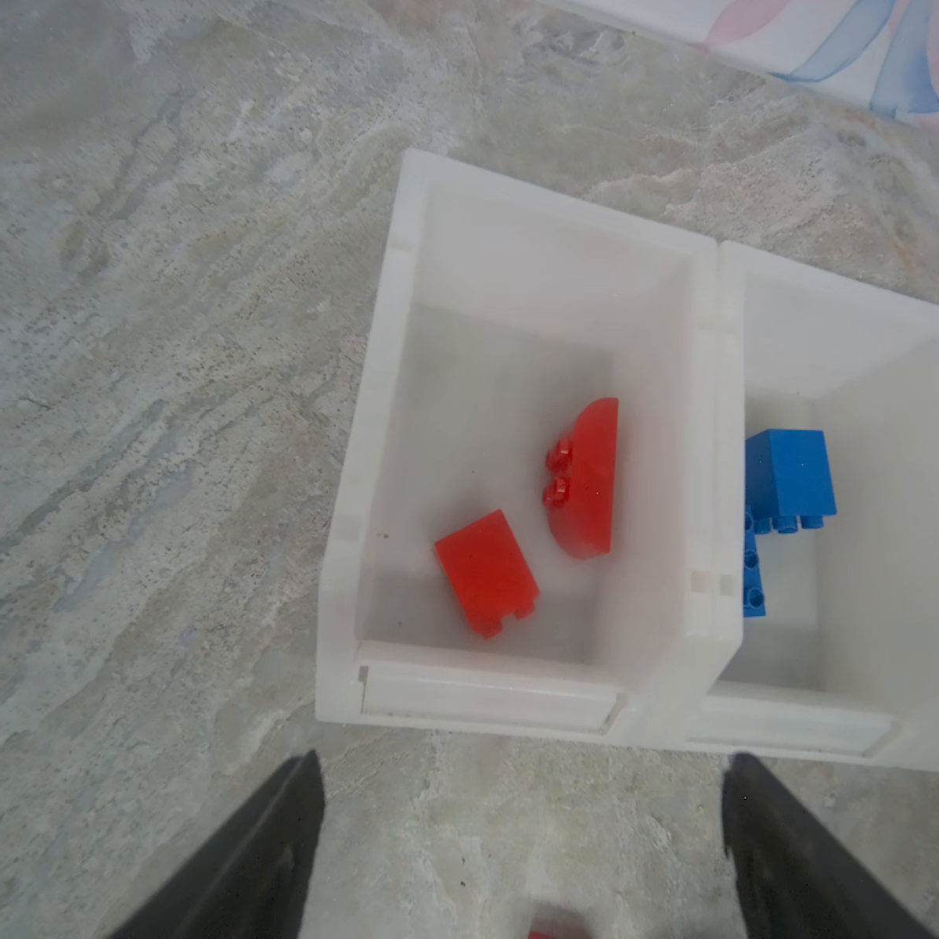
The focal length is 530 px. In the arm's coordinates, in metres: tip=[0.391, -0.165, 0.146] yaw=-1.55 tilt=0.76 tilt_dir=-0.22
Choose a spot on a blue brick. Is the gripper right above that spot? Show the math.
Blue brick: at (792, 497)
Going straight down, the gripper lands at: (454, 713)
Offset right in the image ≈ 0.151 m
Offset up in the image ≈ 0.081 m
Image right, in the arm's axes = (cos(yaw), sin(yaw)) = (cos(-1.55), sin(-1.55)) = (0.021, -1.000)
Image up, in the arm's axes = (-sin(yaw), cos(yaw)) = (1.000, 0.021)
Move = offset right × image right + offset up × image up = 0.151 × (0.021, -1.000) + 0.081 × (1.000, 0.021) = (0.084, -0.149) m
Target = tip + move = (0.391, -0.165) + (0.084, -0.149) = (0.475, -0.314) m
Distance to move = √(0.084² + (-0.149)²) = 0.171 m
Lined up (within 0.02 m)? 0.171 ≥ 0.02, so no
